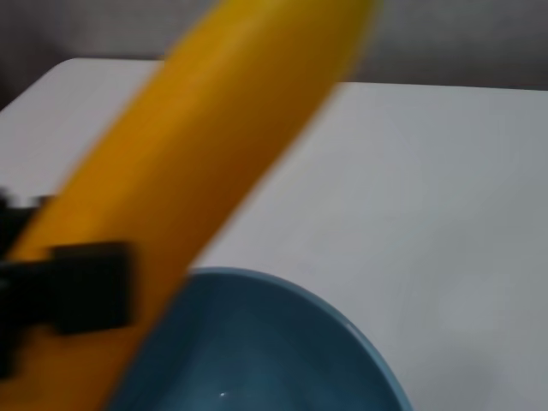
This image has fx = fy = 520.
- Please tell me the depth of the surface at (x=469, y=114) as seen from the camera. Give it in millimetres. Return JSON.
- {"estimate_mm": 434}
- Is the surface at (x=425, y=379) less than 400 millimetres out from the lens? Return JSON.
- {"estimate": true}
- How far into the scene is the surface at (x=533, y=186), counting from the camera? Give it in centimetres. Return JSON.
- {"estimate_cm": 36.9}
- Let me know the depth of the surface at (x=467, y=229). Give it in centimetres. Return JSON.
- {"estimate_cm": 35.7}
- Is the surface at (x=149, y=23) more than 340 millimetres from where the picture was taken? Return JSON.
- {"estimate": true}
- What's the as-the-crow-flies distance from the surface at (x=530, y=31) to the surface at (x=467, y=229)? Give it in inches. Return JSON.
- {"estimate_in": 7.7}
